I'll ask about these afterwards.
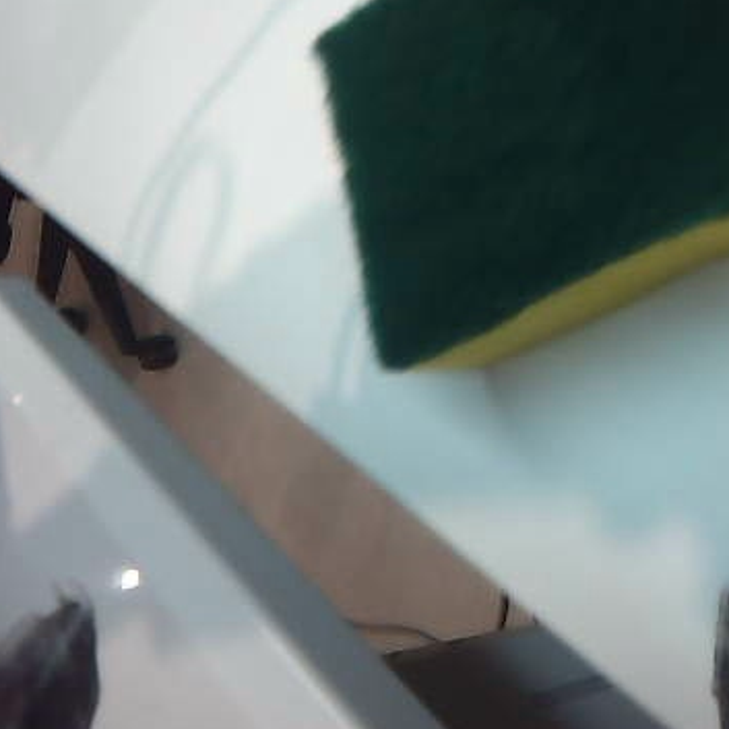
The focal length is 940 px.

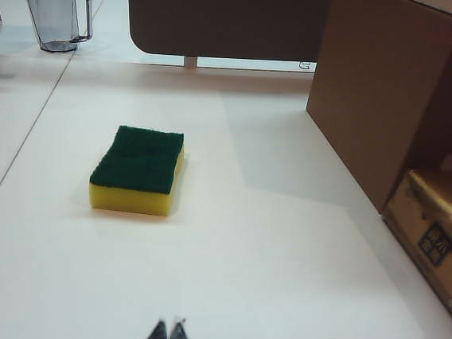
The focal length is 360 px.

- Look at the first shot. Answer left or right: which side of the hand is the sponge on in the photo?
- Right
